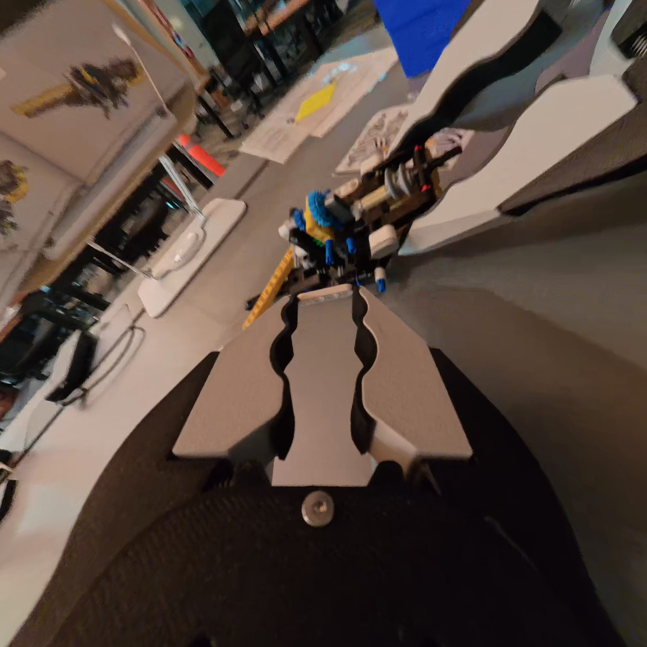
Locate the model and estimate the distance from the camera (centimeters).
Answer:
(332, 224), 16.4 centimeters

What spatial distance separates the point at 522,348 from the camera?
0.437ft

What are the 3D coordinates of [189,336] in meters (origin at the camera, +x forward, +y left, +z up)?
(0.318, 0.157, -0.015)

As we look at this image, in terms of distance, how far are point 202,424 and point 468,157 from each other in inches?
10.26

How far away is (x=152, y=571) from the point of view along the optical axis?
43mm

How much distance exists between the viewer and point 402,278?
19.3 cm

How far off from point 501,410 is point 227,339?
0.233 meters

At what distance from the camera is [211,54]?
4.833 m

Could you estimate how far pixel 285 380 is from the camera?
8.3 cm

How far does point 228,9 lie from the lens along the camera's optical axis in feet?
9.207

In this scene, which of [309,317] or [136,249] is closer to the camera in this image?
[309,317]

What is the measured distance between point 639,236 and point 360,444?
16.8 cm

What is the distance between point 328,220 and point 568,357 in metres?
0.138

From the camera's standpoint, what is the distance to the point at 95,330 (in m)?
0.535

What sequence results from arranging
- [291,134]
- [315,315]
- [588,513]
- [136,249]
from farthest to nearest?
[136,249] → [291,134] → [315,315] → [588,513]

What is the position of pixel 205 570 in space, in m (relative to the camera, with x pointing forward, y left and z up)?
(0.043, 0.019, -0.039)

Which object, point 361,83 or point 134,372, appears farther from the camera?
point 361,83

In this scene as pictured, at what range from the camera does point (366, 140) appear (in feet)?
1.041

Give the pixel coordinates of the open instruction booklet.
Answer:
(87, 87)
